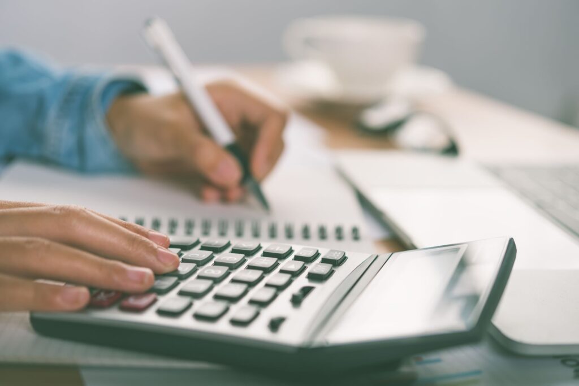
1. Is the black pen on notebook at (x=198, y=97) nearer the camera than the calculator, or is it the reverse?
calculator
2. The length of the white saucer is what in inches? Roughly is fine.
6
3. Before I go further, how long is the calculator in inches? Roughly is fine.
7
4. Can u tell how long the black pen on notebook at (x=198, y=97) is
(Unit: inches) Roughly is fine.
5
